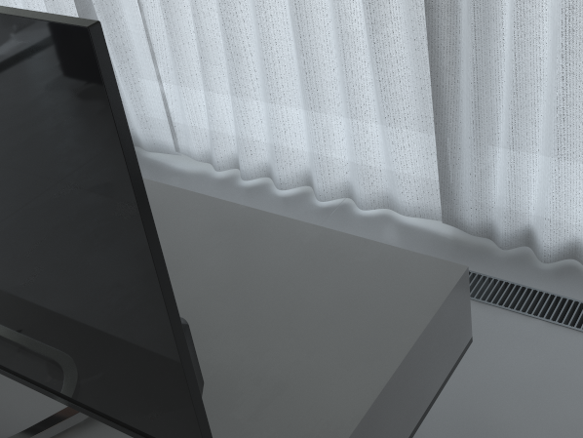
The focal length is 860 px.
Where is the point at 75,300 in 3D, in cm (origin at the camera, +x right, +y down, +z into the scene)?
(-30, 11, 126)

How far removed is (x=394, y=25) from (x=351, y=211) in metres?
0.70

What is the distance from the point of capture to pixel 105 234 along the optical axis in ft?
3.65

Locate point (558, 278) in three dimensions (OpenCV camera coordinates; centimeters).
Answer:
(75, 17, 240)

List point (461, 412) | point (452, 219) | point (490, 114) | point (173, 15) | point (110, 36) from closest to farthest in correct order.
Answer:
point (461, 412) → point (490, 114) → point (452, 219) → point (173, 15) → point (110, 36)

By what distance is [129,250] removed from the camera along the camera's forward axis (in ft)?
3.62

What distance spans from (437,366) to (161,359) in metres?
0.67

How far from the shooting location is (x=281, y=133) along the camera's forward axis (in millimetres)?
2814

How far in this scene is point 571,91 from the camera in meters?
2.09

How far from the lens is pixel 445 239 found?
2.62 m

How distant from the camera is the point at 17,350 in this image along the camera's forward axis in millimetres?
1465

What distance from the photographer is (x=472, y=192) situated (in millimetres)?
2453

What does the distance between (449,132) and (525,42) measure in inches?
15.4

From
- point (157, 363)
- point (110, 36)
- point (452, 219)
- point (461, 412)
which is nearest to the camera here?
point (157, 363)

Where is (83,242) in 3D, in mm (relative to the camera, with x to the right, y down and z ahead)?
(-271, 29, 1156)

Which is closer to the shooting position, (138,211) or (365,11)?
(138,211)

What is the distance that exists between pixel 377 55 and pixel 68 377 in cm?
134

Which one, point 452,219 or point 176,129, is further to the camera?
point 176,129

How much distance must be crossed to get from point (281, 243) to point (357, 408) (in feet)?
1.64

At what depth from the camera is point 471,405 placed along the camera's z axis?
209 centimetres

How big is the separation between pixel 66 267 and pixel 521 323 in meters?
1.42

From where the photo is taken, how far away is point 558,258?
243 centimetres

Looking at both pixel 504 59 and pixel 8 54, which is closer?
pixel 8 54
